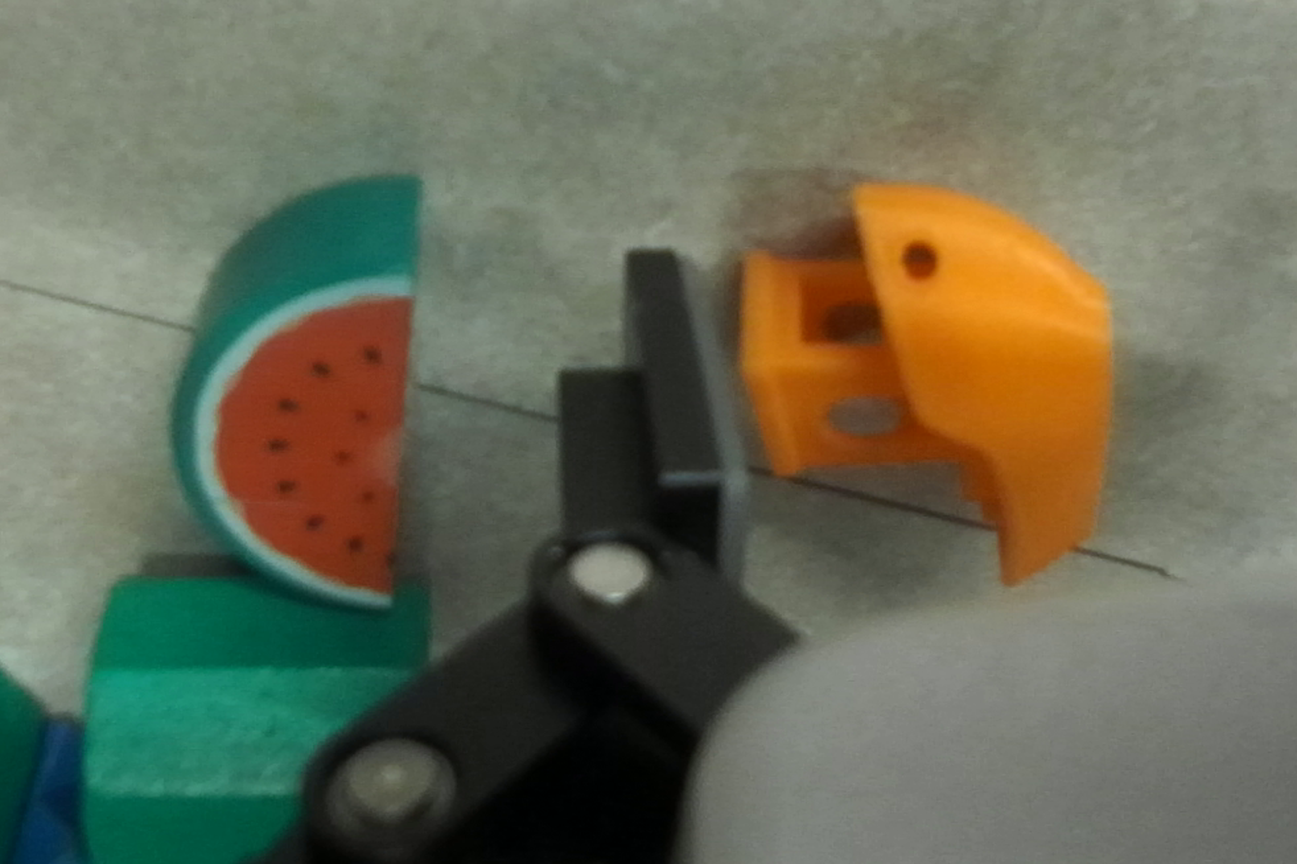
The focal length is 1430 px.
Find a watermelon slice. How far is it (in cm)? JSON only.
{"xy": [303, 333], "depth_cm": 15.2}
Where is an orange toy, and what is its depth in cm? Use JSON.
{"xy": [919, 348], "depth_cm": 15.0}
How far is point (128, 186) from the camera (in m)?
0.163
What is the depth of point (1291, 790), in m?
0.070
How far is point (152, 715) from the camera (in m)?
0.169
